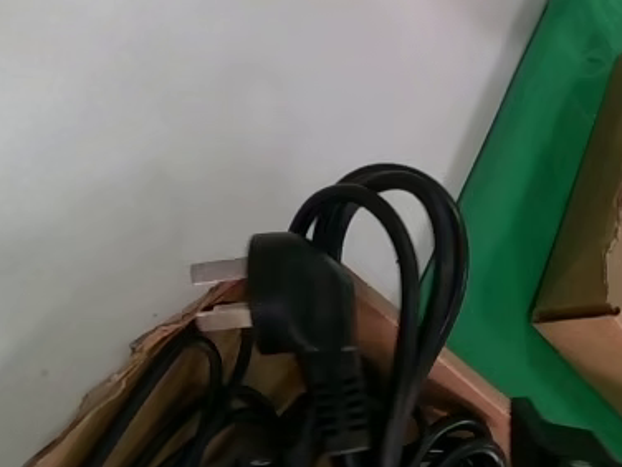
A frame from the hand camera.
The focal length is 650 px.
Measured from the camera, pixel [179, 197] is 0.263 meters away.
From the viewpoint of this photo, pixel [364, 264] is 0.304 meters away.
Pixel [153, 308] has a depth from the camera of 0.248 meters.
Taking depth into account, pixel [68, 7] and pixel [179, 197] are 0.083 meters apart.
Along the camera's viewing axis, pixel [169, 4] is 0.278 meters out.
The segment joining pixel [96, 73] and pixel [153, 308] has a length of 0.091 meters.
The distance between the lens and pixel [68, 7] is 0.253 meters.
